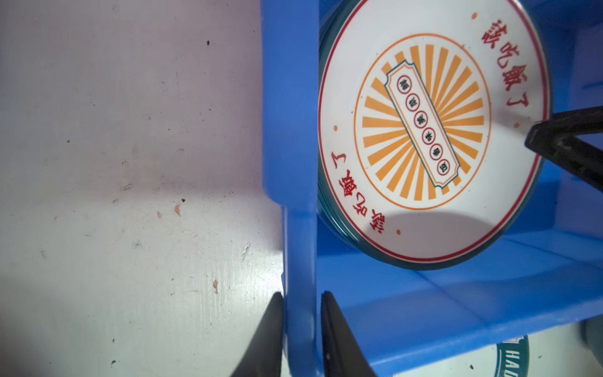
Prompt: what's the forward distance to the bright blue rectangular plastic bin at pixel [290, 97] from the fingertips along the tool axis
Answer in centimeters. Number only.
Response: 1.8

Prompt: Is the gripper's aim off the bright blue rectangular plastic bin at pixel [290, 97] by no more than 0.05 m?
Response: nope

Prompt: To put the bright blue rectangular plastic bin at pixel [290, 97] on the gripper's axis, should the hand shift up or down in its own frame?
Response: up

